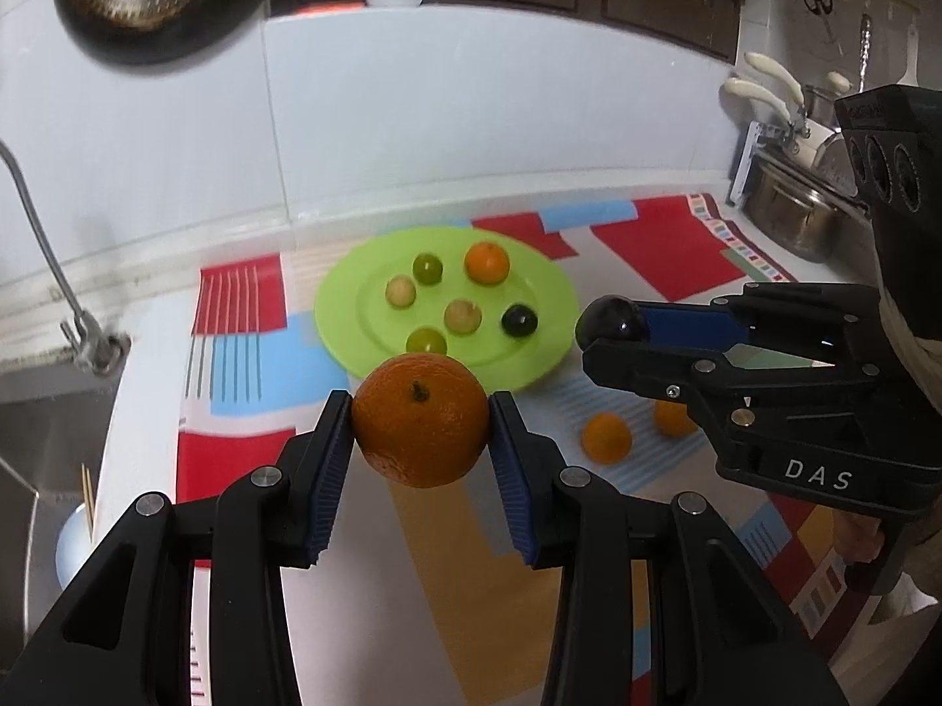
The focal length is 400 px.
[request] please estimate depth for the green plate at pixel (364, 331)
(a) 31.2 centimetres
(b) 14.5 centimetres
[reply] a
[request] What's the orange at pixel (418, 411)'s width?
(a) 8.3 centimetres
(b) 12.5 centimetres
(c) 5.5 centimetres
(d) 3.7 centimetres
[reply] d
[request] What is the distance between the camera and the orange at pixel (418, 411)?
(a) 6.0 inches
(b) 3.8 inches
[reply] b
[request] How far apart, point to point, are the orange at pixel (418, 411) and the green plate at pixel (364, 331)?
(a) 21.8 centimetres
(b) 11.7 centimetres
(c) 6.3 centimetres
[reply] a
